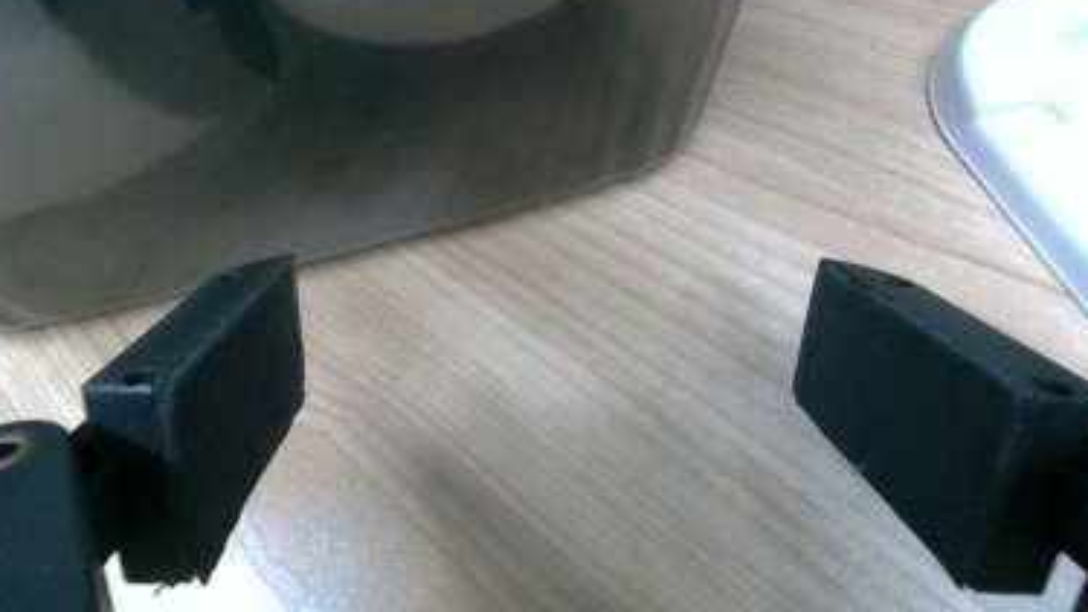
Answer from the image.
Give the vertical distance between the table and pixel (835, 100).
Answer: 0 mm.
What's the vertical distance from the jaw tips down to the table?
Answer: 24 mm.
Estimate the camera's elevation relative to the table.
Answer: 123 mm.
